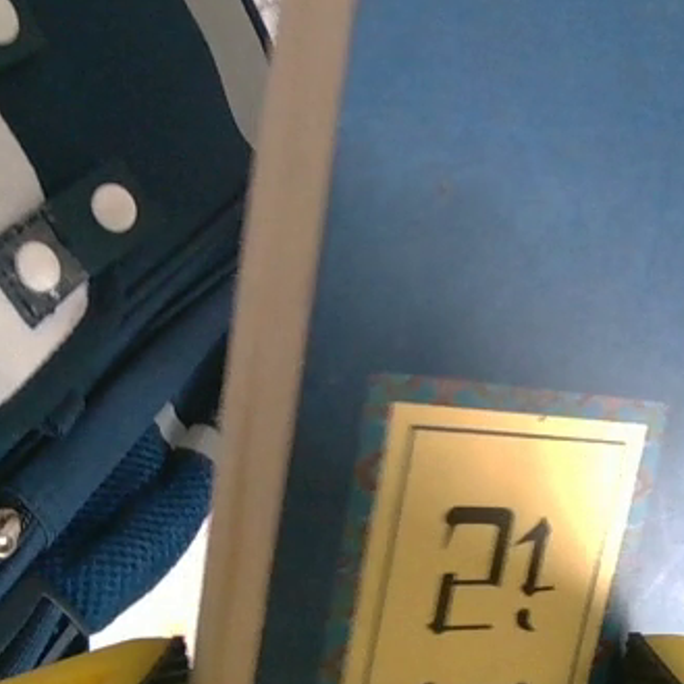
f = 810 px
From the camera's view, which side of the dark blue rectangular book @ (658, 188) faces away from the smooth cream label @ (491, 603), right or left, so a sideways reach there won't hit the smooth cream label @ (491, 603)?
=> right
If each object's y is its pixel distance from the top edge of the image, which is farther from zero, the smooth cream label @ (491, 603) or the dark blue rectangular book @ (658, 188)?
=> the smooth cream label
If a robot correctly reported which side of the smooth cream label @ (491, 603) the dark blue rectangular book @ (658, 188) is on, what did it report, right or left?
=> right
